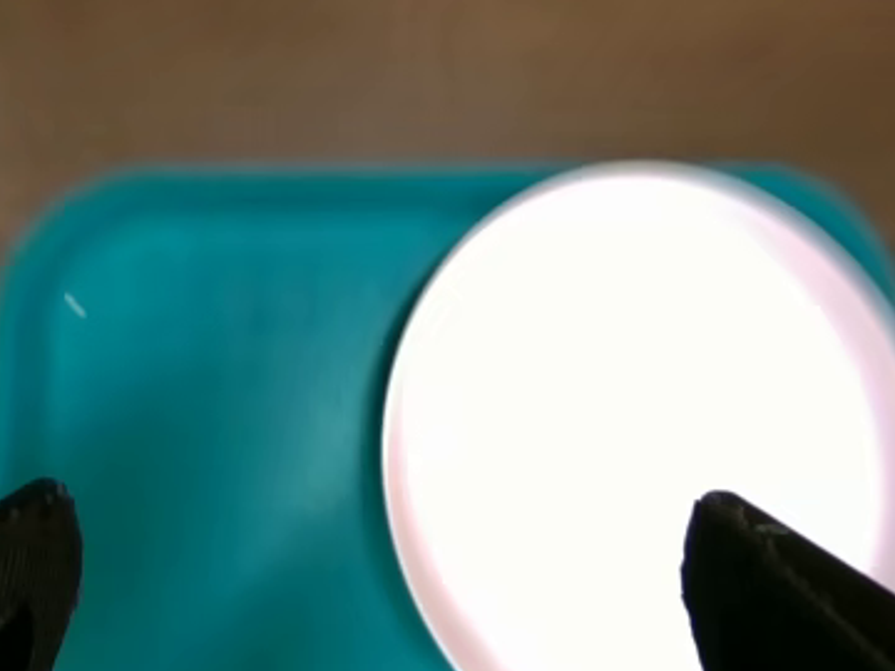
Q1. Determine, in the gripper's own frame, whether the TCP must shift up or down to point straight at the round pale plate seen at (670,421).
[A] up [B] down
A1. B

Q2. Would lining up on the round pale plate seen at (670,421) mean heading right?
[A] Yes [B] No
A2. A

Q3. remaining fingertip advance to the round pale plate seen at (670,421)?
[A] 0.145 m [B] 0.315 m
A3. A

